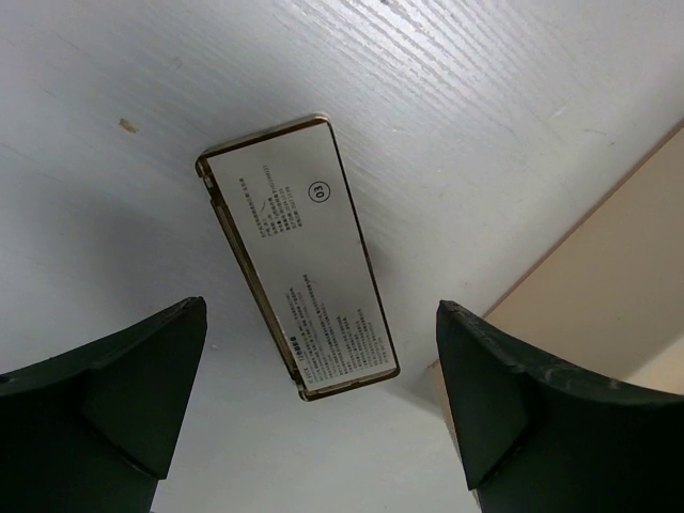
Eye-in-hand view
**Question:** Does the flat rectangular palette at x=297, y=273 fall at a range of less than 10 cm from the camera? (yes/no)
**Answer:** No.

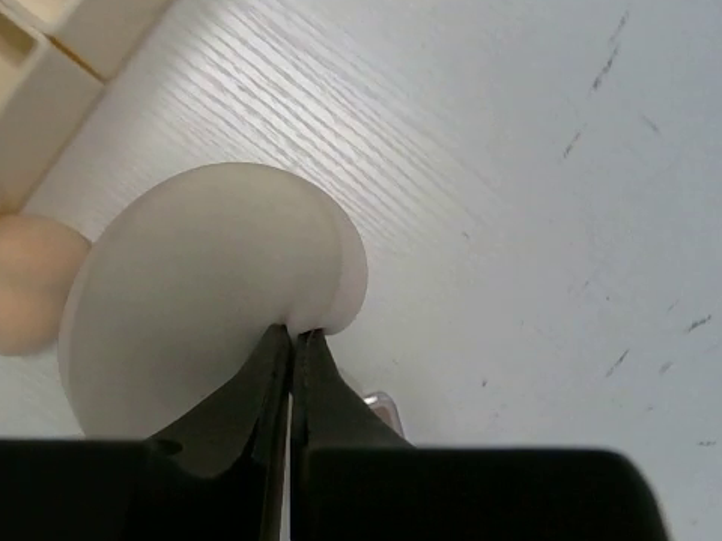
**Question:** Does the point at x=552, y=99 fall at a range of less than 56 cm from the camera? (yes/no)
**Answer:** Yes.

